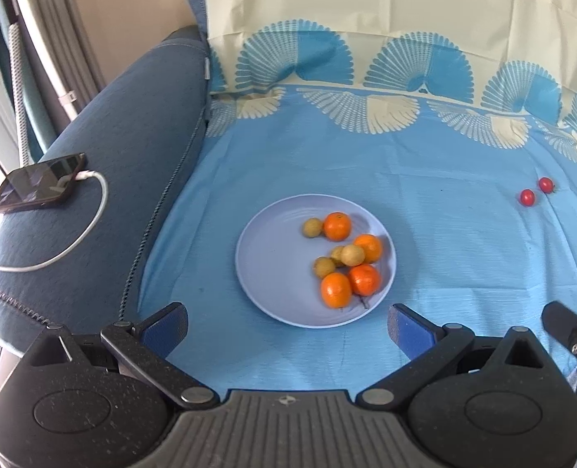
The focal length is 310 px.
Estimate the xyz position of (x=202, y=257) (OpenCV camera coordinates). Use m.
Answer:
(-0.113, 0.032, 0.394)

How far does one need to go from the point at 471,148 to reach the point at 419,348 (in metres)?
0.541

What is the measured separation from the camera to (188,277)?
0.376 m

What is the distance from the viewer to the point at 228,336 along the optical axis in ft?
1.076

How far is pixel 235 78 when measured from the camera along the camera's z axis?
58.1 cm

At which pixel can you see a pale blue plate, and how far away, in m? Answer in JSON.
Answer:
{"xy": [274, 262], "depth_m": 0.379}

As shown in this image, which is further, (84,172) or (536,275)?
(536,275)

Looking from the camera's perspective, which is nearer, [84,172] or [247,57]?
[84,172]

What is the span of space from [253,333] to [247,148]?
0.325m

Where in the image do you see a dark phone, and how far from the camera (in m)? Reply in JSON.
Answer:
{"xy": [36, 183], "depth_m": 0.264}

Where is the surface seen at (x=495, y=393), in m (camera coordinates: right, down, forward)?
(0.048, 0.037, 0.052)

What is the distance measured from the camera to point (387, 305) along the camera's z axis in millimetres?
339

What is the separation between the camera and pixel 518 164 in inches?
18.48

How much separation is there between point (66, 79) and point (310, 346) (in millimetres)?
932

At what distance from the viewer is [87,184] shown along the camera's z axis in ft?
0.938

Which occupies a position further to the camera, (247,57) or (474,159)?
(247,57)

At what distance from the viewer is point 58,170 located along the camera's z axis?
0.273m

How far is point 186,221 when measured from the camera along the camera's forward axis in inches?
16.87

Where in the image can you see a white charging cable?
(71,245)

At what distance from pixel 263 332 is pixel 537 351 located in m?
0.290
